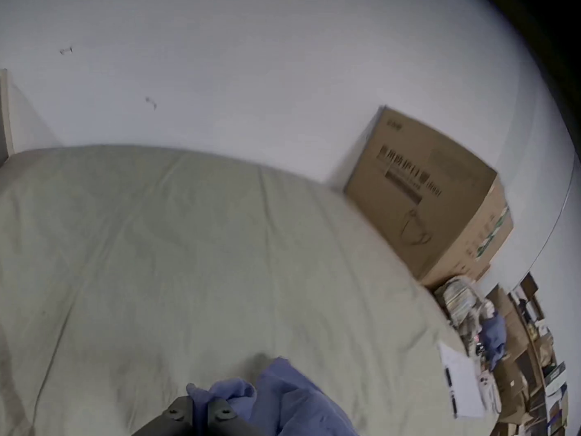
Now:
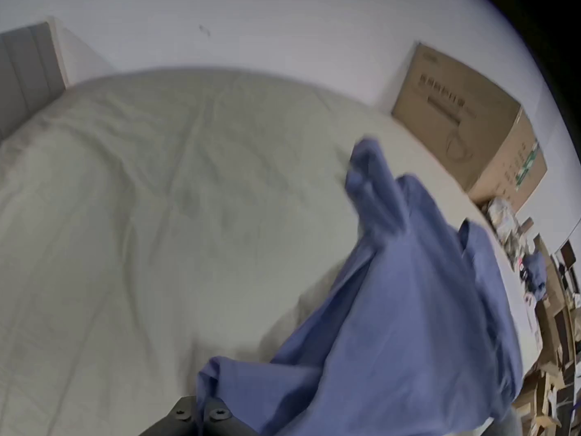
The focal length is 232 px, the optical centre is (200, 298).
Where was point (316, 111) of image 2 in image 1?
[248, 219]
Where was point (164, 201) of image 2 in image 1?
[26, 422]
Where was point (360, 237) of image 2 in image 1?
out of view
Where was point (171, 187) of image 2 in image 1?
[33, 402]
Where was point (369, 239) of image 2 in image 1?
out of view
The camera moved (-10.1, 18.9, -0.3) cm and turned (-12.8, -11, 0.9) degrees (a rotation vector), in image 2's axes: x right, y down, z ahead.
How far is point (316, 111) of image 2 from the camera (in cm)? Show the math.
Same point in image 1: (248, 219)
Lens distortion: too large to triangulate
Depth ≈ 39.9 cm
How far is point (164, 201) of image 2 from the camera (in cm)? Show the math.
Same point in image 1: (26, 422)
Lens distortion: too large to triangulate
Depth ≈ 22.9 cm
